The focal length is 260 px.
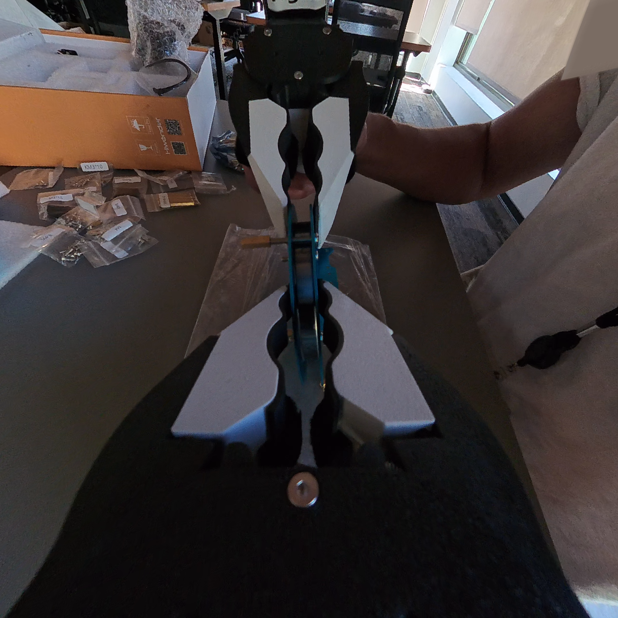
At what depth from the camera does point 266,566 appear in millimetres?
41

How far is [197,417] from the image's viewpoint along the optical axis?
67mm

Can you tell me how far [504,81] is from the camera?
251.4 centimetres

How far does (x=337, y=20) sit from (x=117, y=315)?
2.27 metres

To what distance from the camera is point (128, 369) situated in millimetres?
195

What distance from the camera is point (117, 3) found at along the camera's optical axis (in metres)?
1.52

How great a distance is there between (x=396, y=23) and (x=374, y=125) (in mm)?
2046

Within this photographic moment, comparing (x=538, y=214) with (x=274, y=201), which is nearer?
(x=274, y=201)

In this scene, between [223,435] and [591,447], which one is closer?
[223,435]

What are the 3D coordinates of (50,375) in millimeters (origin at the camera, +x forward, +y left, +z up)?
(186, 186, -48)

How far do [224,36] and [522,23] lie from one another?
334.6 centimetres

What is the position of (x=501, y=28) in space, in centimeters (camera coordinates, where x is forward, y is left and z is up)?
(266.4, -198.3, 288.5)

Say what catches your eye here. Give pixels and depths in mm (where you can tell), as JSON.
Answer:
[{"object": "brass standoff", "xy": [256, 241], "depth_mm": 164}, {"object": "clear plastic bag", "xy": [240, 274]}, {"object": "open orange box", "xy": [93, 127], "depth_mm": 317}]

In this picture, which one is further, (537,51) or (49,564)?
(537,51)

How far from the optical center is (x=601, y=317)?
0.658ft

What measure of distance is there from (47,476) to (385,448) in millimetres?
204

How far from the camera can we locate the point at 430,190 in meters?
0.37

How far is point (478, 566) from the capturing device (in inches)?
1.61
